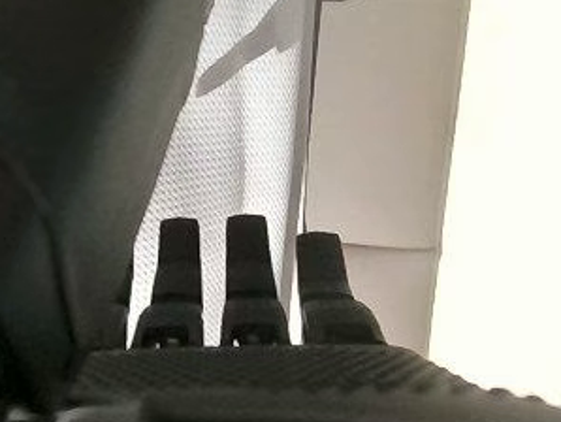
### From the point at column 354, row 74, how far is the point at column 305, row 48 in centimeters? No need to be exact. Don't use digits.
Eight centimetres.

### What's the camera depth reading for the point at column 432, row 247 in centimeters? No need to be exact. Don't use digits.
Forty-five centimetres.

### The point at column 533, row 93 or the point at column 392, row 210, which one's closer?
The point at column 392, row 210.

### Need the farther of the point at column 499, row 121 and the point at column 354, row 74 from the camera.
The point at column 499, row 121.

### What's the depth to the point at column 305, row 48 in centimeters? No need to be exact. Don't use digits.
Thirty-two centimetres.

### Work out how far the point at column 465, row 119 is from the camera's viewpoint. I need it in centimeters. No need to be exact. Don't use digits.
Sixty-one centimetres.

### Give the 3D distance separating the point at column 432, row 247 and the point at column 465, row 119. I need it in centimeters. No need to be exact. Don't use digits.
Twenty-one centimetres.

